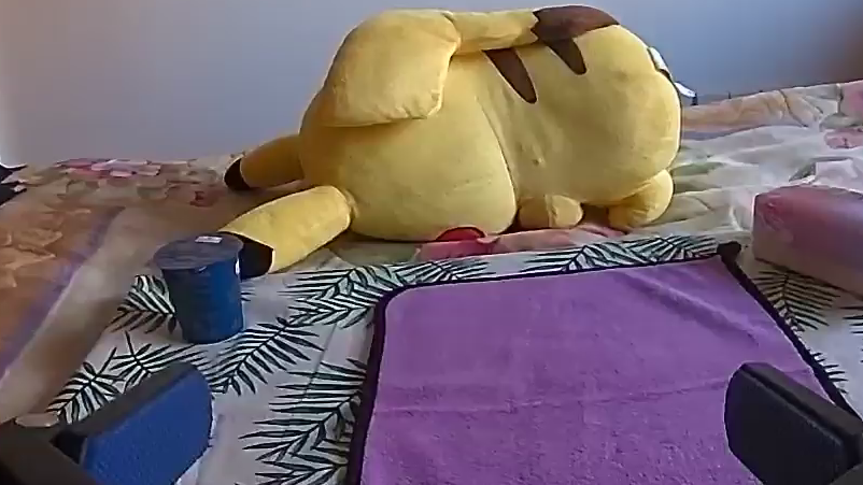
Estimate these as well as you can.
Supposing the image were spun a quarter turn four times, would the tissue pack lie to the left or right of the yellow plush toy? right
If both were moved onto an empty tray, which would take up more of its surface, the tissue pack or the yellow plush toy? the yellow plush toy
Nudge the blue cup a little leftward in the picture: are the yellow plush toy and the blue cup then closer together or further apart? further apart
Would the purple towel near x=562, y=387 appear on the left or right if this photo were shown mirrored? left
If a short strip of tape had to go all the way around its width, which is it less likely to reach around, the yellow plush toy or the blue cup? the yellow plush toy
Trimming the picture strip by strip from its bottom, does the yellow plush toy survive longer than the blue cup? yes
